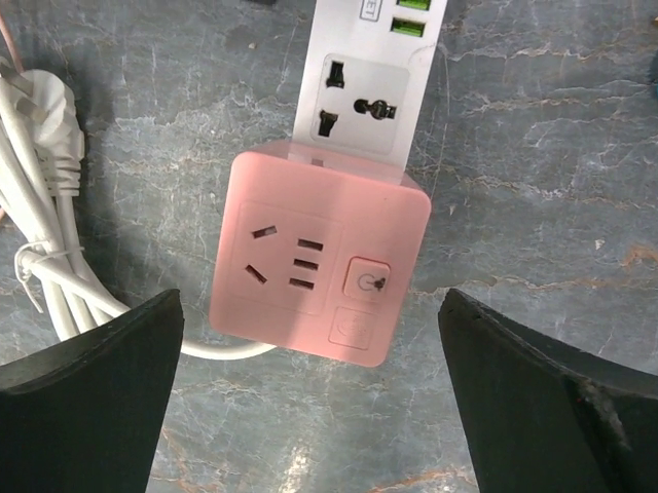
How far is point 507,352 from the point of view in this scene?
0.320 feet

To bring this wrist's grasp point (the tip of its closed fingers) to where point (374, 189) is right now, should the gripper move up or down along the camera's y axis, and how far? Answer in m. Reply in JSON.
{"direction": "up", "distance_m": 0.033}

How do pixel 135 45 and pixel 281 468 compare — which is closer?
pixel 135 45

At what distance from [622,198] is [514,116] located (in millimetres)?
65

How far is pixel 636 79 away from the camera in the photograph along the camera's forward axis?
198 mm

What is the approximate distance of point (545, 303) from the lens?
0.747 ft

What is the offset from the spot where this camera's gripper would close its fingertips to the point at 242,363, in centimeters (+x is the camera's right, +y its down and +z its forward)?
(-4.3, 4.8, 9.8)

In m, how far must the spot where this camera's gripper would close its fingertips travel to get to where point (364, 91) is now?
0.086

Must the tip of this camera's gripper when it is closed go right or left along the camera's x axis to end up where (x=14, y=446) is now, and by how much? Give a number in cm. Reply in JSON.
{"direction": "left", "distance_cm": 4.1}

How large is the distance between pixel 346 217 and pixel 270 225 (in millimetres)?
22

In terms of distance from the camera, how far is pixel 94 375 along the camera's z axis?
87 millimetres

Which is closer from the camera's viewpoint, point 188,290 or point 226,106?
point 226,106

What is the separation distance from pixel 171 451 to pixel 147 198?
15.6 cm

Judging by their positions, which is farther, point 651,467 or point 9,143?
point 9,143

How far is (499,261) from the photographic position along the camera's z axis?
0.223 m

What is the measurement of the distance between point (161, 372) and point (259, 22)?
0.518 feet

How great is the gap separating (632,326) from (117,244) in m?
0.270

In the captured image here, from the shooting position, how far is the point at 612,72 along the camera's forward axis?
197 millimetres

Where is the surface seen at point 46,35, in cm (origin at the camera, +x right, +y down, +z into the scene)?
(-13.6, -10.1, 20.8)

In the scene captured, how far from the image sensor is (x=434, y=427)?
251 millimetres

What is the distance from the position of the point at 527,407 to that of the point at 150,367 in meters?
0.091

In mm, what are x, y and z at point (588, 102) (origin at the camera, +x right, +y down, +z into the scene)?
(116, -65, 201)

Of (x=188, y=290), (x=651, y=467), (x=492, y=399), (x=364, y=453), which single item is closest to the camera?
(x=651, y=467)

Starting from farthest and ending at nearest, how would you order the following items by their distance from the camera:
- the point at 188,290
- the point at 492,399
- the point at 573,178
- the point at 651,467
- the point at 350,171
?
the point at 188,290 → the point at 573,178 → the point at 350,171 → the point at 492,399 → the point at 651,467

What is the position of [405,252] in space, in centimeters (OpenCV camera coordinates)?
(2.2, 0.2, 13.1)

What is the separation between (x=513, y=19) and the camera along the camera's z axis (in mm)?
194

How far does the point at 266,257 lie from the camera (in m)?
0.134
